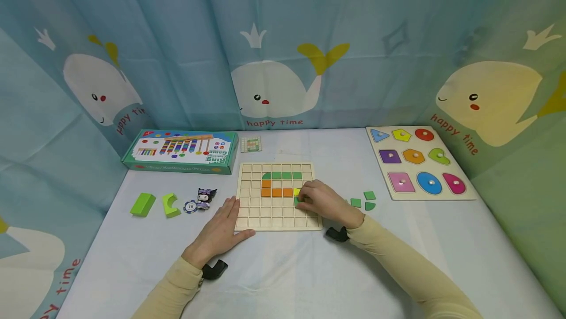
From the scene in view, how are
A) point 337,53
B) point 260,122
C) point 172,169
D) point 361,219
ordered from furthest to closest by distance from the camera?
point 260,122
point 172,169
point 337,53
point 361,219

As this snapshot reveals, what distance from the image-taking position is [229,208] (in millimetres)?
531

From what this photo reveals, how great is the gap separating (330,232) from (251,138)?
0.409 m

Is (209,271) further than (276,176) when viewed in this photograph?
No

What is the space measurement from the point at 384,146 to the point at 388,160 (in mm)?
60

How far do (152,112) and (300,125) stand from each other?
0.497 m

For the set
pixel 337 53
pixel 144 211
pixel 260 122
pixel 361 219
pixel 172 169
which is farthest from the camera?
pixel 260 122

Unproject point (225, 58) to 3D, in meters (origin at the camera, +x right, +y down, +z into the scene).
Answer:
(-0.108, -0.256, 0.481)

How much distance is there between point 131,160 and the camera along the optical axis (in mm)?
614

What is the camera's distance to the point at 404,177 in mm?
600

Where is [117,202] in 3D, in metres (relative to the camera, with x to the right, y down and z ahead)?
(-0.426, 0.131, 0.577)

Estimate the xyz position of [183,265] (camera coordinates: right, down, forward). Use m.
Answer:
(-0.168, 0.222, 0.397)

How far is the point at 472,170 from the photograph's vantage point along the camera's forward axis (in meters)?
0.622

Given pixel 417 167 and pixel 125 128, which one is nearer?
pixel 417 167

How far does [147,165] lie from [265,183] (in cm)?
35.3

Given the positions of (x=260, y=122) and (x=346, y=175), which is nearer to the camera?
(x=346, y=175)

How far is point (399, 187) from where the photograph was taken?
0.581m

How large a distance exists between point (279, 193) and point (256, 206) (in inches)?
2.83

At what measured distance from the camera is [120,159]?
0.607 metres

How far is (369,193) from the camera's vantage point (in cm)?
57.5

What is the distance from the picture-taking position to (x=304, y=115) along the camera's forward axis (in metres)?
0.669

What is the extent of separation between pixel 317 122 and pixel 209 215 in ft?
1.508

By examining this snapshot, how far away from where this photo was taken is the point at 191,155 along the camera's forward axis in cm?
61.4
